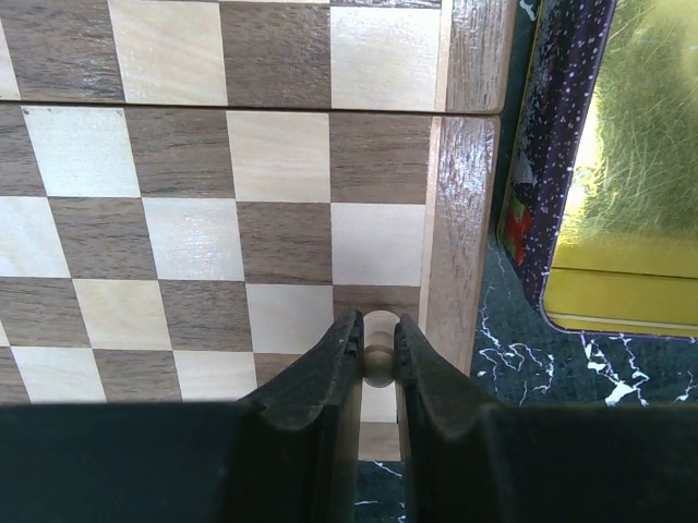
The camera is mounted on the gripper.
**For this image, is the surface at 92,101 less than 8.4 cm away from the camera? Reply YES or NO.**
NO

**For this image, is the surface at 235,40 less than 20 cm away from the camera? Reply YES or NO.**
YES

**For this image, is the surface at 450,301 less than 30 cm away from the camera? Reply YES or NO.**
YES

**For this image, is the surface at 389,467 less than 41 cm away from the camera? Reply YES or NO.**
YES

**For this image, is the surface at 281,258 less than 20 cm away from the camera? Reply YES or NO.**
YES

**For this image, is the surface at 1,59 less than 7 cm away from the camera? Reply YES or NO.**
NO

